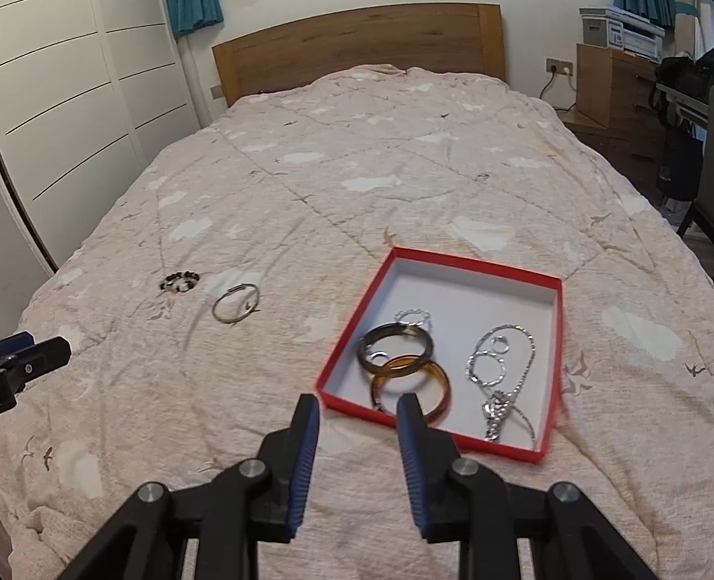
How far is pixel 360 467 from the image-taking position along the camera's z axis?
25.1 centimetres

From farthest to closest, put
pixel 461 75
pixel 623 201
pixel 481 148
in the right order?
1. pixel 461 75
2. pixel 481 148
3. pixel 623 201

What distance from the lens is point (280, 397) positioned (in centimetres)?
31.7

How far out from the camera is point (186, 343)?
15.49 inches

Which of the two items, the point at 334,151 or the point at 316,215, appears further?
the point at 334,151

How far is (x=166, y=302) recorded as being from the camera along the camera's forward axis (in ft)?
1.510

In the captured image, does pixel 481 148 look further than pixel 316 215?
Yes

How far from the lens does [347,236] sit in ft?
1.664

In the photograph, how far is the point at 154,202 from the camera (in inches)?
32.33

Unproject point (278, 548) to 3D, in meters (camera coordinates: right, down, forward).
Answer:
(-0.061, 0.198, 0.204)

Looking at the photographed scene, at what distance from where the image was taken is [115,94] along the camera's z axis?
1.112 meters

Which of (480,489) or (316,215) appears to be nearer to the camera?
(480,489)

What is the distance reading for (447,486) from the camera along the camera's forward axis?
7.0 centimetres

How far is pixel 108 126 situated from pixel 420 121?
1349mm

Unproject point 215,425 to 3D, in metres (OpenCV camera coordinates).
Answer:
(-0.144, 0.134, 0.305)

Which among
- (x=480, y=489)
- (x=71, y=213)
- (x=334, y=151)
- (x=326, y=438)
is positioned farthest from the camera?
(x=71, y=213)

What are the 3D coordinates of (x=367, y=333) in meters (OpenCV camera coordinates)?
(0.011, 0.045, 0.356)

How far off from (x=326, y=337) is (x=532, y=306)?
23.8cm

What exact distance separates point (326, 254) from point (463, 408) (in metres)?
0.284

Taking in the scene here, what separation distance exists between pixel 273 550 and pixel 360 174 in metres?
0.660

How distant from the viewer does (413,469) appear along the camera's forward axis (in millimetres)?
79

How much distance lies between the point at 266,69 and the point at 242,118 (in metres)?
0.552

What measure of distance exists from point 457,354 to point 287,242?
31.9 cm
